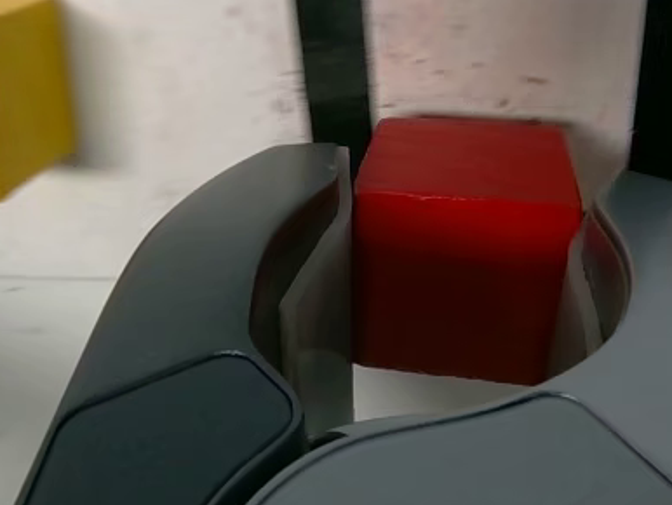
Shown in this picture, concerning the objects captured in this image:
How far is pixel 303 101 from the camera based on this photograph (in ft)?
0.555

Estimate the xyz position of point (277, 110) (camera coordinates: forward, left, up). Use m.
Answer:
(0.171, 0.015, 0.036)

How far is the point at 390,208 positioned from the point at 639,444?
0.062 metres

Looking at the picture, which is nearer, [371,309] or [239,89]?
[371,309]

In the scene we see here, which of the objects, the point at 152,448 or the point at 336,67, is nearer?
the point at 152,448

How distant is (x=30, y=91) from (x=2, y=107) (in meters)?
0.011

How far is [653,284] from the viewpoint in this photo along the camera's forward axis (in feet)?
0.260

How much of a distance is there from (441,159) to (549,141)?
0.026 metres

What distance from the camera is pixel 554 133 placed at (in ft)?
0.472

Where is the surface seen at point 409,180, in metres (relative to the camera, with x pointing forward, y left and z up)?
(0.120, -0.013, 0.013)

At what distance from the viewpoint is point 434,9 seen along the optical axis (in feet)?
0.501

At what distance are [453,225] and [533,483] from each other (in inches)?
2.40

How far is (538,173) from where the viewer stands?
0.123m

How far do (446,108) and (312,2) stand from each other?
0.040 m

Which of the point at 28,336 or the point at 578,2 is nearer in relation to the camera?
the point at 578,2

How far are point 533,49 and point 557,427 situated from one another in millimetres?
113

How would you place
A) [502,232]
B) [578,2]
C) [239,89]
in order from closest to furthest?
[502,232], [578,2], [239,89]

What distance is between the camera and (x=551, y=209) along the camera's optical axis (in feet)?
0.365

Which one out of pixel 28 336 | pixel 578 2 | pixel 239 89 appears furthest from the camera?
pixel 28 336

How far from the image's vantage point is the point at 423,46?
0.516 ft

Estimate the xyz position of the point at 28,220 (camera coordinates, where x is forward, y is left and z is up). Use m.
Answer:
(0.202, 0.092, 0.010)

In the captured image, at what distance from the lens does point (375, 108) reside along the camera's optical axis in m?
0.167

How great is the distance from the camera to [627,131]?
0.160 metres
